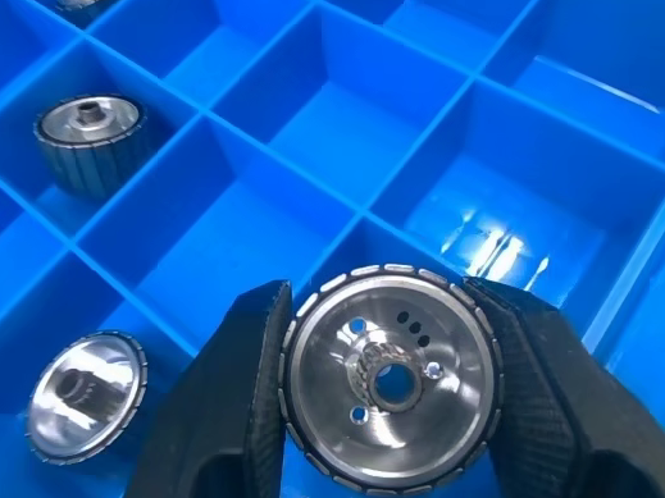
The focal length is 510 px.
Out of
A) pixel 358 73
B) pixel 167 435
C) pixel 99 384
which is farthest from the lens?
pixel 358 73

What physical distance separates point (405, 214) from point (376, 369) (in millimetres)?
72

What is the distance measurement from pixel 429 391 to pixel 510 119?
0.086 meters

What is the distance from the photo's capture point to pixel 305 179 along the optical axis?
132 millimetres

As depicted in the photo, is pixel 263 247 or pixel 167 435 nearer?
pixel 167 435

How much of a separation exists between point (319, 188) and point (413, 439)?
6.9cm

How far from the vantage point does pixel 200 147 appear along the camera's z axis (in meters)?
0.149

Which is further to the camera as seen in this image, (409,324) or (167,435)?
(409,324)

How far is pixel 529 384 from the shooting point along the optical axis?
2.91 inches

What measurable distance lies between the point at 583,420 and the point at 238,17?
180 mm

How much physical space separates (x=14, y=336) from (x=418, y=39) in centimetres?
16.3

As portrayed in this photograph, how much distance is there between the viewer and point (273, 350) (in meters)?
0.085

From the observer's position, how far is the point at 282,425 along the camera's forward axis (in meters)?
0.089

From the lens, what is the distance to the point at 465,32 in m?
0.183

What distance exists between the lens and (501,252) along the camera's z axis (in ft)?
0.485

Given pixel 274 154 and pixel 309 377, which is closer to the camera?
pixel 309 377

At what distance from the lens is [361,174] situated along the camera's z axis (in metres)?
0.164

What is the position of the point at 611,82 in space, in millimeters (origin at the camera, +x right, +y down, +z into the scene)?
(91, -54, 164)

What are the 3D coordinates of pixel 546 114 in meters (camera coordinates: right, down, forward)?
(0.056, -0.035, 0.131)

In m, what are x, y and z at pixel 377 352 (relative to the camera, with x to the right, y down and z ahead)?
(0.008, 0.019, 0.090)

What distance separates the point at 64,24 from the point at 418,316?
0.158m

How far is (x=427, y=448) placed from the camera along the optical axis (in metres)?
0.084

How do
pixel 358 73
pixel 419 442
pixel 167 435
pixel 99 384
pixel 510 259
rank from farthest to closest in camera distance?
pixel 358 73 → pixel 510 259 → pixel 99 384 → pixel 419 442 → pixel 167 435
